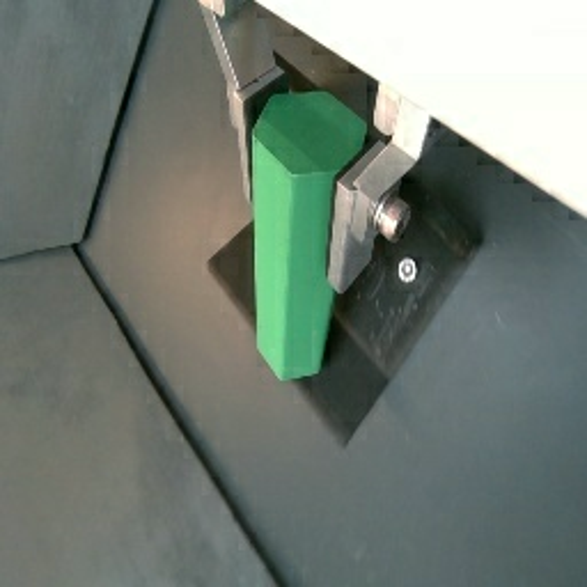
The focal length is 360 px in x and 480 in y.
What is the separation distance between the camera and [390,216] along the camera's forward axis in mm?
104

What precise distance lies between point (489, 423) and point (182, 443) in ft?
0.74

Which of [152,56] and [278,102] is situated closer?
[278,102]

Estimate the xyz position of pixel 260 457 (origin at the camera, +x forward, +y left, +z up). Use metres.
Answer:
(0.270, 0.020, -0.093)

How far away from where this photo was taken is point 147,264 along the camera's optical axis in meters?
0.31

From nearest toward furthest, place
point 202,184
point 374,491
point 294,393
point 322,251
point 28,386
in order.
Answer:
1. point 322,251
2. point 374,491
3. point 294,393
4. point 202,184
5. point 28,386

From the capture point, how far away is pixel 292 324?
16.3cm

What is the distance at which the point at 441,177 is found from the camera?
194mm

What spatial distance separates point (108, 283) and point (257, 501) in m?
0.21

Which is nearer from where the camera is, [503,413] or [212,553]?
[503,413]

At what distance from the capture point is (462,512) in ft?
0.66

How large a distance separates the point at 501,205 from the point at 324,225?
107mm

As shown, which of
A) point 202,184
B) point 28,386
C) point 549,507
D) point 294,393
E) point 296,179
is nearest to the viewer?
point 296,179

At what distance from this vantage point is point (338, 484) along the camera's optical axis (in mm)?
240

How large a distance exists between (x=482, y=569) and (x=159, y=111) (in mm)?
327

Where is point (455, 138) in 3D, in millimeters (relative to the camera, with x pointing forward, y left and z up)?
(189, -89, 62)

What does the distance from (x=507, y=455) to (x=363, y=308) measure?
0.314ft

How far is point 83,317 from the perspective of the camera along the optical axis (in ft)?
1.10

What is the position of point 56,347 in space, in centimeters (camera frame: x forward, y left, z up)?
(32.3, 21.0, -3.7)

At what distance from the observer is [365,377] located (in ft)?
0.69

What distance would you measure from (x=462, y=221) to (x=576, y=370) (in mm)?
76

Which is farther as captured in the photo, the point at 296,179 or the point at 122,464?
the point at 122,464

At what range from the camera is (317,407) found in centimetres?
20.1
